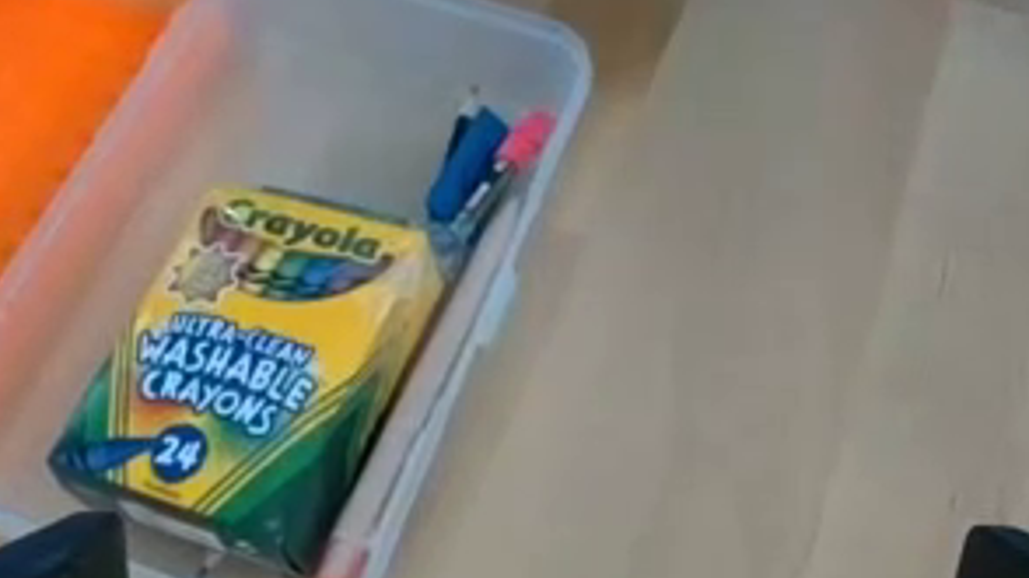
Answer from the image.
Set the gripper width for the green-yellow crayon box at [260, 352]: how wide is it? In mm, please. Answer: Approximately 75 mm
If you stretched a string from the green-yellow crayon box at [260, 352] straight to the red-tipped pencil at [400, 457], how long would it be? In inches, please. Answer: Approximately 1.9 in
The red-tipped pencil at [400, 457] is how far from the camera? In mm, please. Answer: Approximately 310 mm
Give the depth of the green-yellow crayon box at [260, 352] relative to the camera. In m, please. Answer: Approximately 0.305 m
